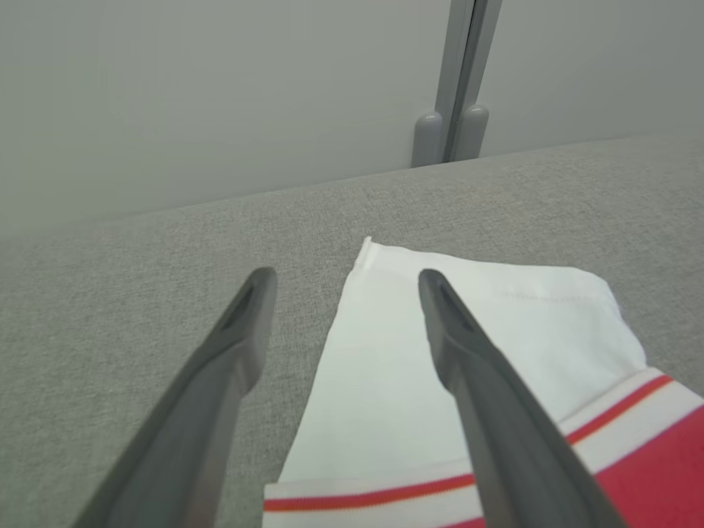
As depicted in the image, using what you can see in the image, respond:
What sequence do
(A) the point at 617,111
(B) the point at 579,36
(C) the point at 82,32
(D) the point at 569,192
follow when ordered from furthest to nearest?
(A) the point at 617,111 → (B) the point at 579,36 → (C) the point at 82,32 → (D) the point at 569,192

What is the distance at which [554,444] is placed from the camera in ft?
0.20

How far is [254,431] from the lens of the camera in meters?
0.14

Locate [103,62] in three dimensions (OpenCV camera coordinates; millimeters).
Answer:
(-273, -221, 397)

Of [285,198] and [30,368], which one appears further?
[285,198]

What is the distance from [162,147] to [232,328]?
1.610 ft

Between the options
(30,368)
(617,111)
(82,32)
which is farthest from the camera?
(617,111)

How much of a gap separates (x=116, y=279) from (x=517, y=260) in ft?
0.70

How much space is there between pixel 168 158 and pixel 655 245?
531 mm

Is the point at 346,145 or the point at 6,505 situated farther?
the point at 346,145

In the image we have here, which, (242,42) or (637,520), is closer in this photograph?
(637,520)

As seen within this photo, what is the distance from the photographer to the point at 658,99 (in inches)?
21.25

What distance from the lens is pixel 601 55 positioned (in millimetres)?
476

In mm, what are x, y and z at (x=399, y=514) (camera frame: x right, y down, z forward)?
(16, 84, 125)

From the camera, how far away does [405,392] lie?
0.494ft

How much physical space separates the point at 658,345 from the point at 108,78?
0.54m

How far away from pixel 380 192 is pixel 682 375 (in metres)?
0.17

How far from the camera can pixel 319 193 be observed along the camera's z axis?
24.1 centimetres

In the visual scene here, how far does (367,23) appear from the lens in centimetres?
40.4

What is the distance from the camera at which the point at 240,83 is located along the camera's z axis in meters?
0.43

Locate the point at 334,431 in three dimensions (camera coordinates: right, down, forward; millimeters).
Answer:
(-7, 64, 143)

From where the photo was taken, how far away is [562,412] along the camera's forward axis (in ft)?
0.47

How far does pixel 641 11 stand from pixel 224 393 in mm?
631
